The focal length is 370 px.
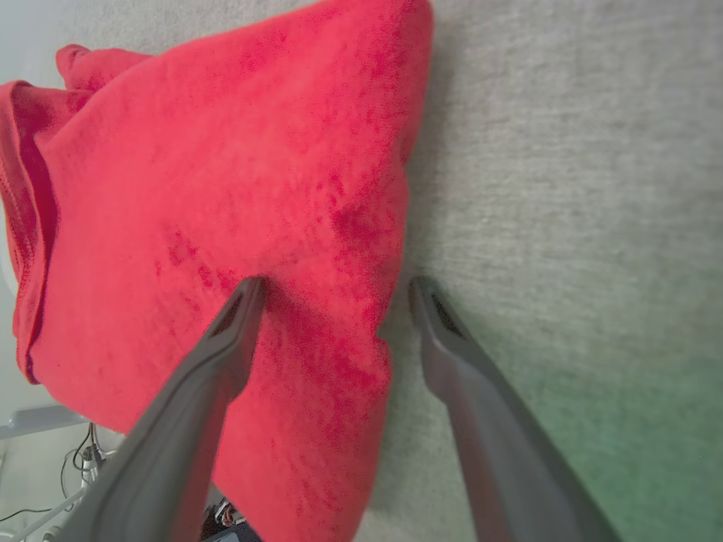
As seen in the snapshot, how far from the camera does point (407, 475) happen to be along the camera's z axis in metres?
0.113

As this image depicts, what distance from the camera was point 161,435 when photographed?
0.197ft

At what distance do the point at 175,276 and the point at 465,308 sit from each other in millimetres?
99

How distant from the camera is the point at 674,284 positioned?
0.259 feet

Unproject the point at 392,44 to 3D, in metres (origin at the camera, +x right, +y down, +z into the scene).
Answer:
(0.007, -0.054, 0.087)

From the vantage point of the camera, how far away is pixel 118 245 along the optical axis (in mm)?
143

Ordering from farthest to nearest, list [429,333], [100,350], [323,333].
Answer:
1. [100,350]
2. [323,333]
3. [429,333]

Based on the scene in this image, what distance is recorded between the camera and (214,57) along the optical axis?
0.362 ft

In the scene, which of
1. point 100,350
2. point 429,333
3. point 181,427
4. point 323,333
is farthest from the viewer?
point 100,350

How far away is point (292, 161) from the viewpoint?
10.1 centimetres

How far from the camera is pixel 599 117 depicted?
0.277 feet

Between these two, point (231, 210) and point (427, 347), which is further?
point (231, 210)

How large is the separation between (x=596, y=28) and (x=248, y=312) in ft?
0.343

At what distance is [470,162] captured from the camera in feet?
0.326

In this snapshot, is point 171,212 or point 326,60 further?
point 171,212

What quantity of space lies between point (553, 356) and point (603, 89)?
6.2 cm

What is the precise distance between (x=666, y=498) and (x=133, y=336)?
0.572 feet

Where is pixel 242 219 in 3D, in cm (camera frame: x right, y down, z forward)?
(-3.7, -1.6, 11.2)

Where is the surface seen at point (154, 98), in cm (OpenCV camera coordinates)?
(-7.5, -6.2, 12.5)

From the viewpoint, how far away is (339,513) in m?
0.108

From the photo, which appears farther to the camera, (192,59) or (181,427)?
(192,59)

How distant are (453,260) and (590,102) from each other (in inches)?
1.88

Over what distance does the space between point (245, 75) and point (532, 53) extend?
0.080m
